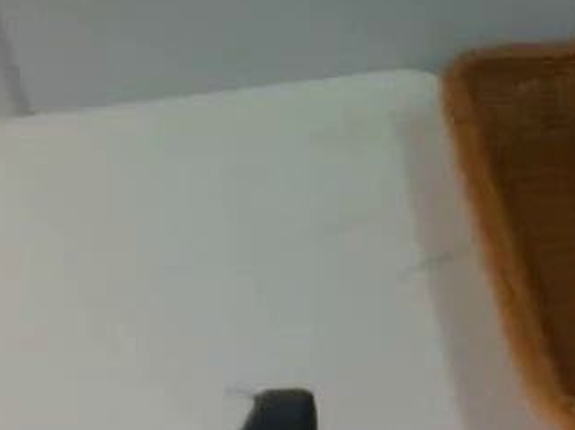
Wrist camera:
Along the viewing direction, how far away is point (237,217)? No need to be exact.
=> 677 millimetres
Which would the camera see as farther away: point (257,9) or point (24,369)?
=> Point (257,9)
For point (223,257) and point (436,403), whose distance to the camera is larger?
=> Point (223,257)
Determine whether point (234,35) is positioned at a distance of less than 440 millimetres from the camera.
=> No
Depth reading at point (559,322)? No need to be exact.
=> 600 millimetres
